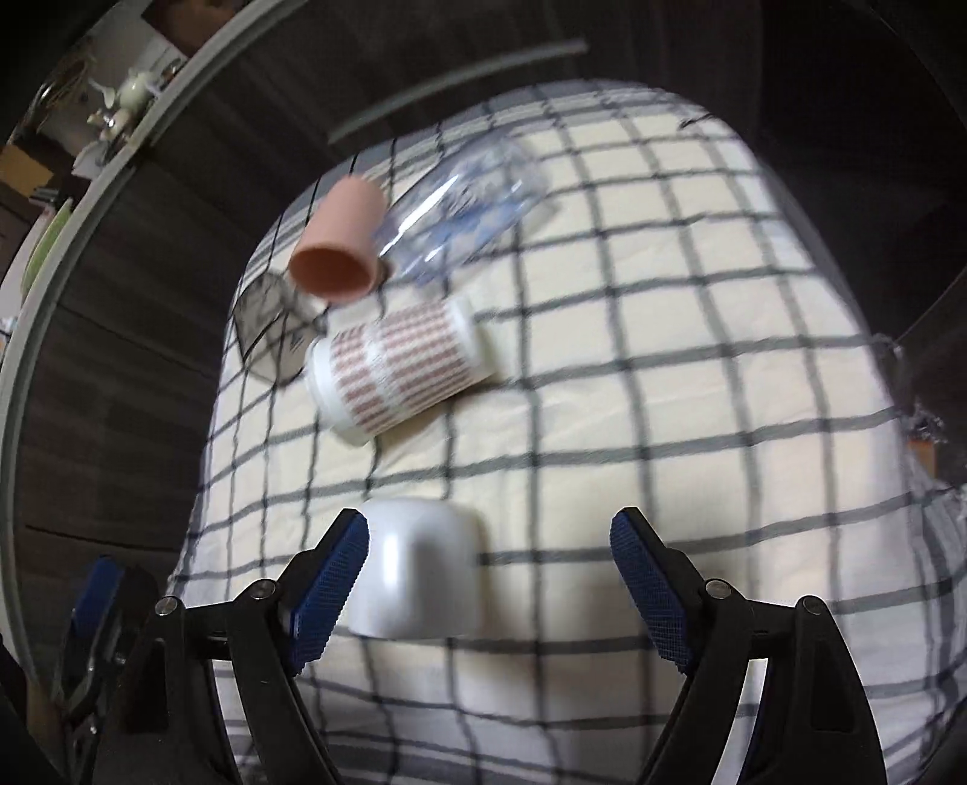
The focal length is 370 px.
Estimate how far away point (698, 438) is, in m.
0.176
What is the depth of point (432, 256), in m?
0.233
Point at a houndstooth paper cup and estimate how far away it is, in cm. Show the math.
Location: (384, 372)
Edges: (376, 321), (417, 413)
Apparent span = √((417 - 376)² + (413 - 321)²) = 101 px
Physical span ≈ 5.6 cm
Distance from the camera = focal length × physical span / apparent span = 370 × 5.6 / 101 = 20.5 cm
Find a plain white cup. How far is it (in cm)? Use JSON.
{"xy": [417, 584], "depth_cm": 16.7}
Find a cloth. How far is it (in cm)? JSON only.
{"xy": [683, 372], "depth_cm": 18.8}
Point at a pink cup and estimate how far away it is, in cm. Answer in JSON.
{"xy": [333, 262], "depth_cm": 27.1}
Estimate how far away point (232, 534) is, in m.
0.276
